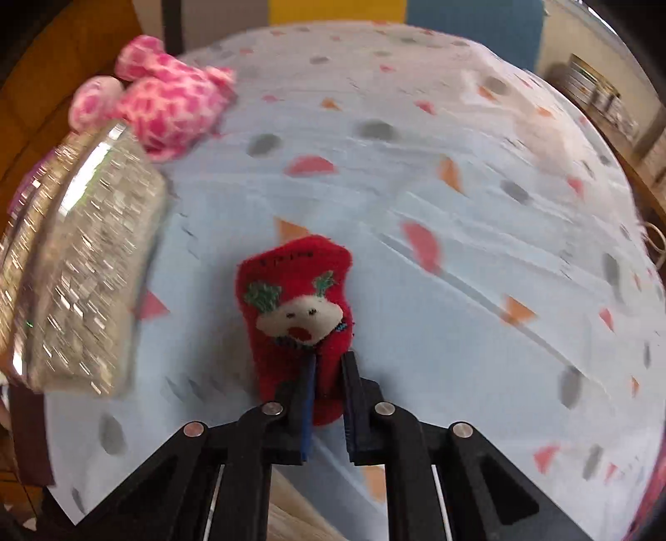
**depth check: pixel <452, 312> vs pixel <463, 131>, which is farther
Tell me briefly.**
Pixel <463, 131> is farther.

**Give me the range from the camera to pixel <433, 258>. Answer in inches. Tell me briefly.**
6.2 in from the camera.

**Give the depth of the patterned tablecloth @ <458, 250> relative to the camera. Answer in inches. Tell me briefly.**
The depth is 6.2 in.

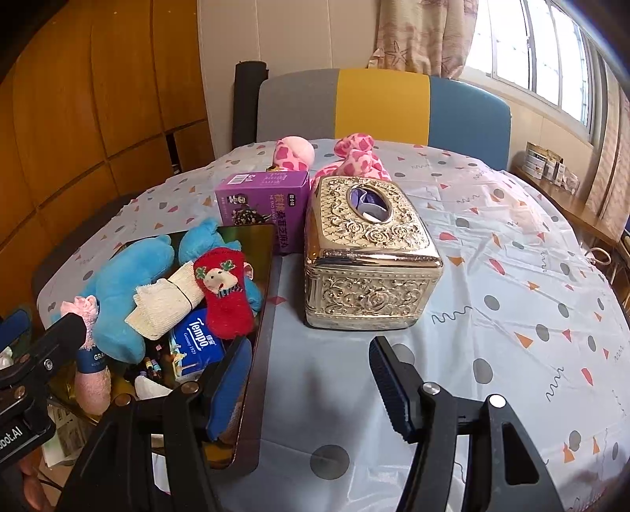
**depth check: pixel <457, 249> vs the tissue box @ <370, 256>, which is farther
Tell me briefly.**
Pixel <457, 249> is farther.

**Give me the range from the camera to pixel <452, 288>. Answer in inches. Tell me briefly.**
11.3 in from the camera.

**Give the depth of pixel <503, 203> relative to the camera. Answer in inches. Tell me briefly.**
The depth is 16.8 in.

